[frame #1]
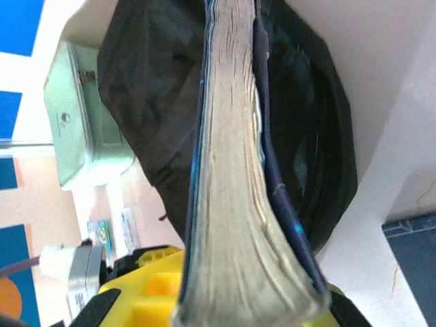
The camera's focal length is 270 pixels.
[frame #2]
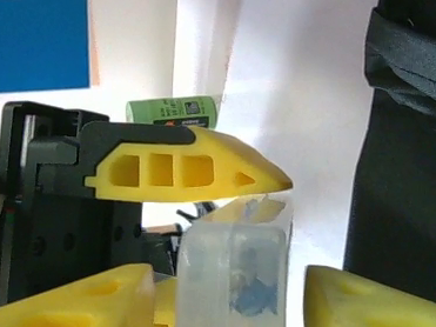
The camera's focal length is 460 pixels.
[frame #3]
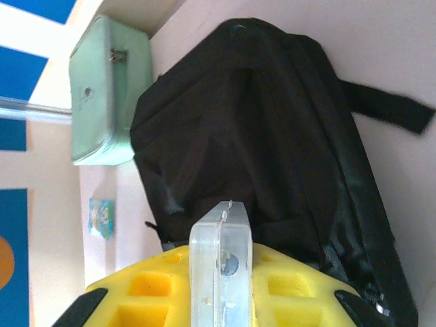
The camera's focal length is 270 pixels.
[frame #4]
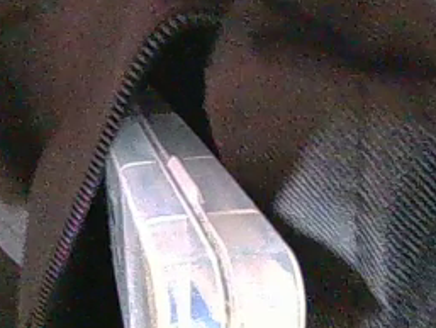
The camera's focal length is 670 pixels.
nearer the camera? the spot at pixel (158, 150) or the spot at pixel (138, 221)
spot at pixel (138, 221)
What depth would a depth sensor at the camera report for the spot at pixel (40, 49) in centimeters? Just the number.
16.6
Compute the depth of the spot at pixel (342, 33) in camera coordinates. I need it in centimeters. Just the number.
10.8
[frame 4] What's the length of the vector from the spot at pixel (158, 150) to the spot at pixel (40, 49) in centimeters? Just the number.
6.7
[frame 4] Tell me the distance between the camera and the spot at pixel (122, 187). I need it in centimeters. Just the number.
10.6
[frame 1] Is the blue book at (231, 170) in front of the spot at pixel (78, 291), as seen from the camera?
Yes.
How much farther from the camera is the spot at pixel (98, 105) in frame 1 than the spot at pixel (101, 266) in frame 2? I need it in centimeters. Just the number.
27.7
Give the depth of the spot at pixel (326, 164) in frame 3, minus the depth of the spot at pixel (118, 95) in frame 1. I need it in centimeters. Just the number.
-20.6
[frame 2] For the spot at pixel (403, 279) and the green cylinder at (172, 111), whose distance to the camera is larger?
green cylinder at (172, 111)
